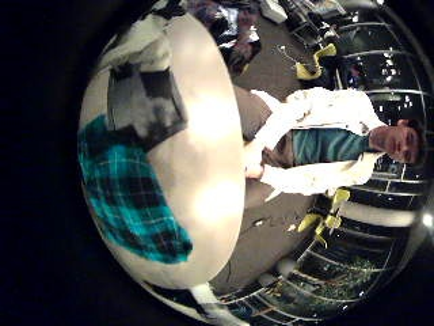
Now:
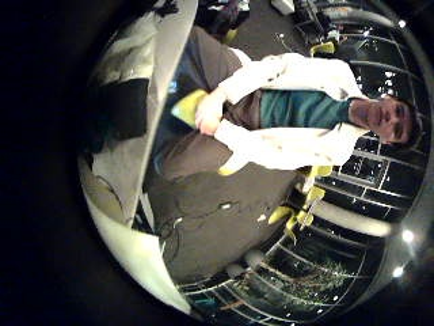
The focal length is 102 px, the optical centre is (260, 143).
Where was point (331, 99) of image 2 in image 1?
[354, 135]
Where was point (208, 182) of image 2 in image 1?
hidden
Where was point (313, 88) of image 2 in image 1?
[339, 127]
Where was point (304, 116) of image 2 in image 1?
[333, 150]
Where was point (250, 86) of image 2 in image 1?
[282, 130]
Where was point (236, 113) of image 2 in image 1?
[272, 154]
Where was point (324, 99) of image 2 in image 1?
[349, 136]
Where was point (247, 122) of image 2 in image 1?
[283, 161]
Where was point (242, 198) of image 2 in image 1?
[273, 213]
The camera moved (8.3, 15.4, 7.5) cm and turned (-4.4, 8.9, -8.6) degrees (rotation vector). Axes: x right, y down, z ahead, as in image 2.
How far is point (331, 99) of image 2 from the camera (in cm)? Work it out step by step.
Same point in image 1: (354, 135)
Lens distortion: too large to triangulate
Estimated depth ≈ 30.6 cm
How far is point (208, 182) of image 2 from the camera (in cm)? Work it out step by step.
Same point in image 1: hidden, so can't triangulate
Estimated depth ≈ 94.4 cm
